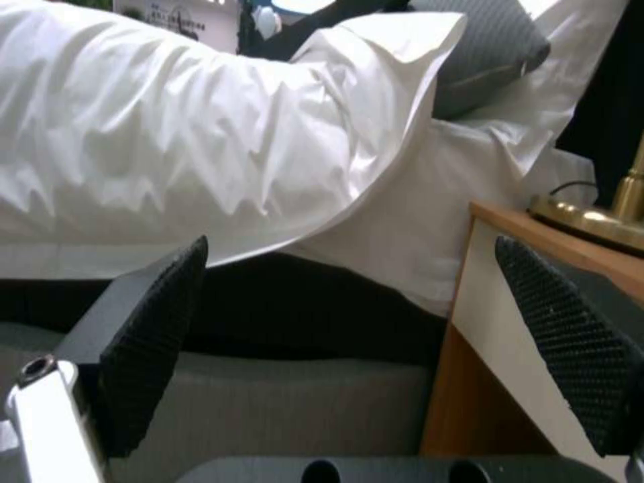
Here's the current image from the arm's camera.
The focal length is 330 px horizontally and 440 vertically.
- Which is closest to the camera between pixel (x=88, y=357) and pixel (x=165, y=357)? Tell me briefly.
- pixel (x=88, y=357)
- Please tell me the depth of pixel (x=184, y=304) as seen from the camera. Tell me briefly.
- About 10.1 cm from the camera.
- how far is pixel (x=143, y=310) from pixel (x=165, y=357) in real life
Tell me briefly.
- Straight line: 1.6 cm.
